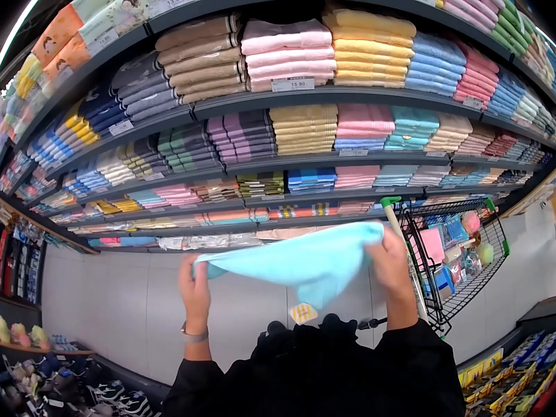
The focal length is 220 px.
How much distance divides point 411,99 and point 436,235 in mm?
690

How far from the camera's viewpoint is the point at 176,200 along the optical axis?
989 mm

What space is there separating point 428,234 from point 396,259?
901 millimetres

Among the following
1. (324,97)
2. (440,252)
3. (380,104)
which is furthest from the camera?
(440,252)

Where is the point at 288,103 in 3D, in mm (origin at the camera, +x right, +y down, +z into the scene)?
(29, -283, 527)

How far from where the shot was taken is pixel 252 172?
812 mm

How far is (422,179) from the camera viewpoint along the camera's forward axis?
0.87 meters

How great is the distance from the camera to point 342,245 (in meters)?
0.26

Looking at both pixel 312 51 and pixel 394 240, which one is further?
pixel 312 51

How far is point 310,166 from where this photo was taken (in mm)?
810

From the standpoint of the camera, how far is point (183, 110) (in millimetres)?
498

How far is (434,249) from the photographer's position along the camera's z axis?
86.7cm

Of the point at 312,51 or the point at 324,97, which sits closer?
the point at 312,51

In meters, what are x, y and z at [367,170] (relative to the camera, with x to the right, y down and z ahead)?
(0.367, -0.157, 0.823)

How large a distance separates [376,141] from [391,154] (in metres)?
0.11

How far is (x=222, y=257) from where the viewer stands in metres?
0.33

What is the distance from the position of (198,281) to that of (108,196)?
97.4 centimetres

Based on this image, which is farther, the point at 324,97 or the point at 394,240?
the point at 324,97

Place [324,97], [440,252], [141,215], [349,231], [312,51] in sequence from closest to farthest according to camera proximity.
[349,231] < [312,51] < [324,97] < [440,252] < [141,215]

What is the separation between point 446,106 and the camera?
0.55 meters

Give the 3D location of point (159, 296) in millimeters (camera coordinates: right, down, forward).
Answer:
(-1100, 804, 1637)

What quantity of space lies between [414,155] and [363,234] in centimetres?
68.5

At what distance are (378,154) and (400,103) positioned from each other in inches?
8.52
